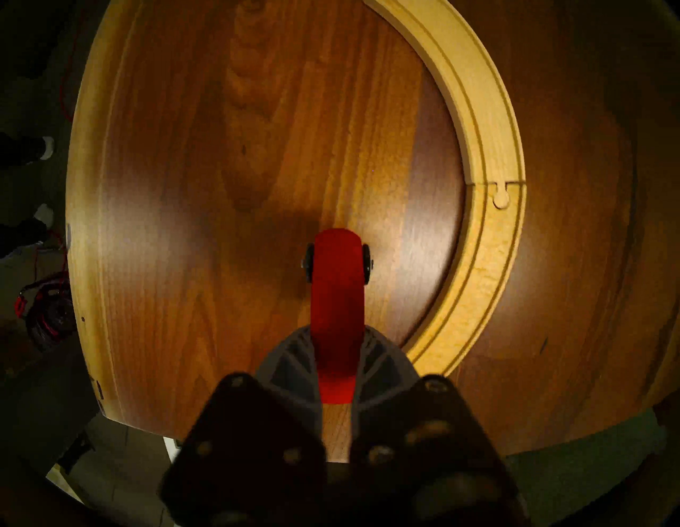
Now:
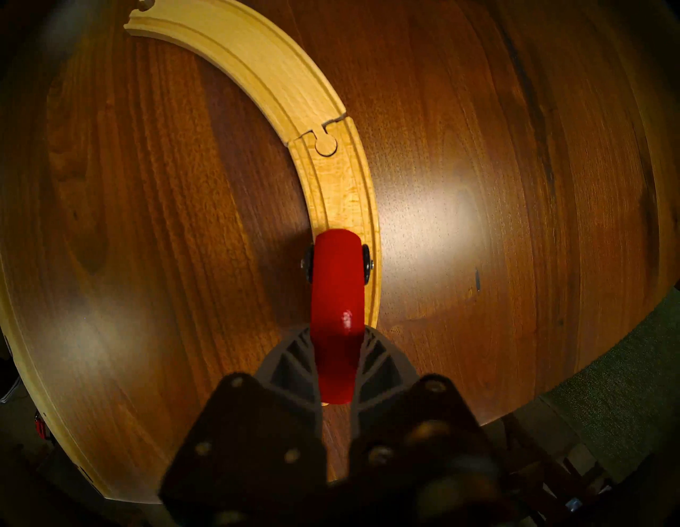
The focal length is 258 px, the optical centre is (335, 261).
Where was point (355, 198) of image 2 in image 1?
[502, 249]
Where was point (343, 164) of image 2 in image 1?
[506, 219]
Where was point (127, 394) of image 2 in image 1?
[213, 331]
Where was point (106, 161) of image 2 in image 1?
[300, 116]
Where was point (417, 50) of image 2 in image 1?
[581, 153]
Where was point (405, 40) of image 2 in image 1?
[576, 140]
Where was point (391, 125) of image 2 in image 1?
[543, 202]
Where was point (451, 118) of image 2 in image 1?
[581, 216]
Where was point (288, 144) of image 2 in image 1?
[475, 185]
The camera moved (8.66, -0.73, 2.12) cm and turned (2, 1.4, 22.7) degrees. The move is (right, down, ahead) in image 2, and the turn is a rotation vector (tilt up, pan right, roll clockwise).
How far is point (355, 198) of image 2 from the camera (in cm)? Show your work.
Same point in image 1: (502, 249)
Lens distortion: too large to triangulate
Estimated depth ≈ 14.8 cm
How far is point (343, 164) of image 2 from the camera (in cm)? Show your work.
Same point in image 1: (506, 219)
Lens distortion: too large to triangulate
Estimated depth ≈ 14.4 cm
